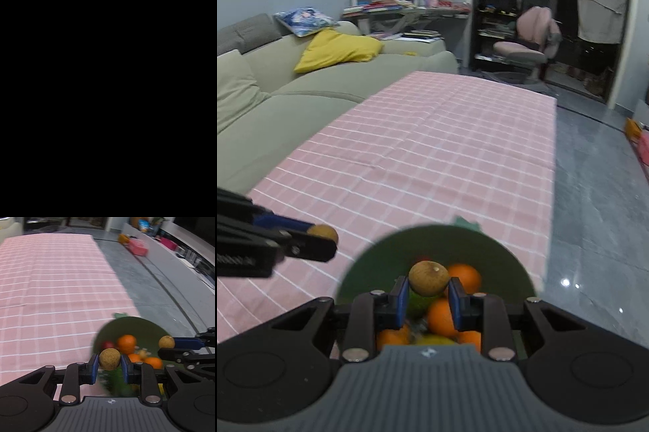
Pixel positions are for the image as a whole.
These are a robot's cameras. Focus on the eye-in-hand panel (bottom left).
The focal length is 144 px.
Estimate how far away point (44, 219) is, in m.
1.805
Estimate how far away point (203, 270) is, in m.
1.370
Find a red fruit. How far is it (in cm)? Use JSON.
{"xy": [108, 344], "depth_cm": 29.9}
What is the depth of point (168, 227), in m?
1.709
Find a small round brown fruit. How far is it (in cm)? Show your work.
Position in the image: (109, 359)
Edges: (109, 348), (109, 371)
Span in the image = 371 - 348 = 23 px
Real span ≈ 2.5 cm
Distance = focal length × real span / span in the image = 144 × 2.5 / 23 = 15.7 cm
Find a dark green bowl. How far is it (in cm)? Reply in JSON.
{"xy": [141, 325], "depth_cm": 32.6}
